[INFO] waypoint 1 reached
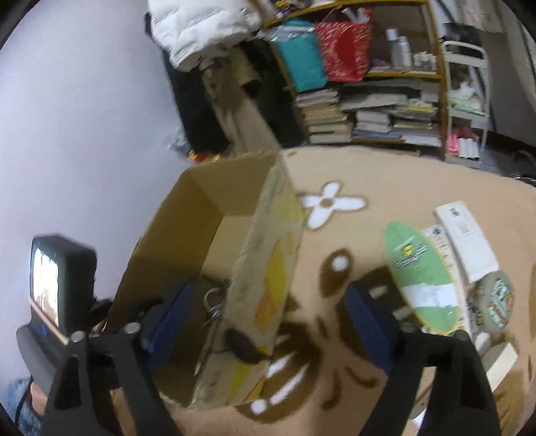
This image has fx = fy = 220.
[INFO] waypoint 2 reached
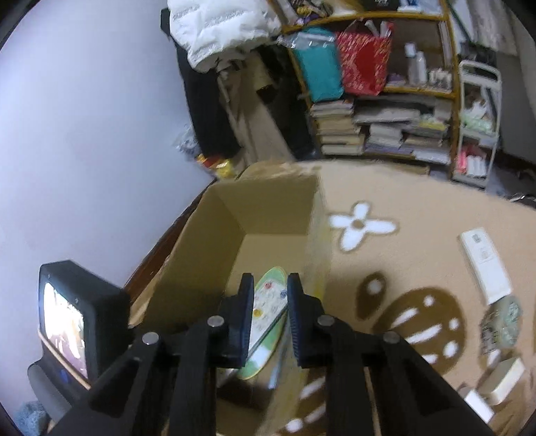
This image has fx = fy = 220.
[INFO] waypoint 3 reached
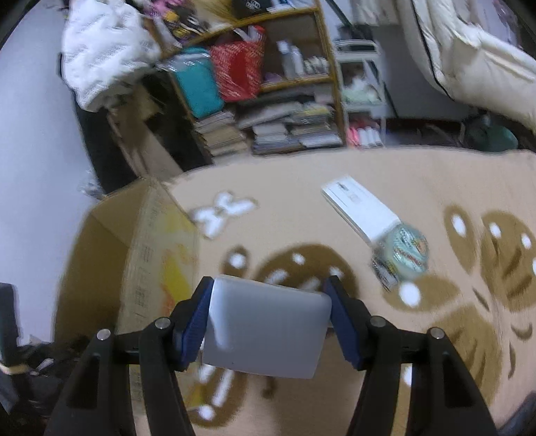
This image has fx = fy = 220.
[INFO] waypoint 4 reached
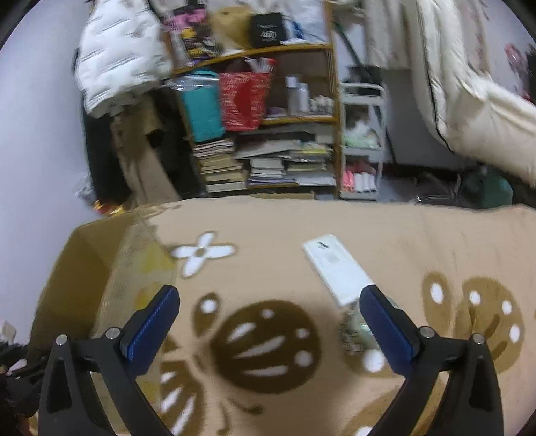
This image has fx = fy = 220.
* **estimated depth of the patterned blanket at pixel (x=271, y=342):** 20.6 cm
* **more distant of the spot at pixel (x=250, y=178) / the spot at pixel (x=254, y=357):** the spot at pixel (x=250, y=178)
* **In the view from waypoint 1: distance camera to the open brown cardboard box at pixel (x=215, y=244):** 32.0 cm
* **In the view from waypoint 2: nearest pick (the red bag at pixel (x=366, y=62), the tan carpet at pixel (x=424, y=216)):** the tan carpet
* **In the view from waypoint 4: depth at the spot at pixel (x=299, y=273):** 27.2 cm
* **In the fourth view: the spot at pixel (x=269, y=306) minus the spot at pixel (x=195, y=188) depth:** -92.1 cm
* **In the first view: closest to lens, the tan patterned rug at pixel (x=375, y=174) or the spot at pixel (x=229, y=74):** the tan patterned rug at pixel (x=375, y=174)
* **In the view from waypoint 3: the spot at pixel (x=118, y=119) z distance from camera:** 72.3 cm
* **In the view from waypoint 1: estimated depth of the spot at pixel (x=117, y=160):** 87.0 cm
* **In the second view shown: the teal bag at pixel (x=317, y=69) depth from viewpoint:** 69.6 cm
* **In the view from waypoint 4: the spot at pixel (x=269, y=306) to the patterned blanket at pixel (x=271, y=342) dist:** 4.7 cm
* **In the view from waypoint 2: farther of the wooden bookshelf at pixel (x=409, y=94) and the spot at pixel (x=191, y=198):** the spot at pixel (x=191, y=198)
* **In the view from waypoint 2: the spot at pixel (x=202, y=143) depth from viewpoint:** 96.5 cm
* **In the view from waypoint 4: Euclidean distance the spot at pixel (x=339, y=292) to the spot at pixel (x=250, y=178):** 91.1 cm
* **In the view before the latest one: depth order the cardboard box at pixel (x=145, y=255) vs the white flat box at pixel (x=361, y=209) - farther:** the white flat box
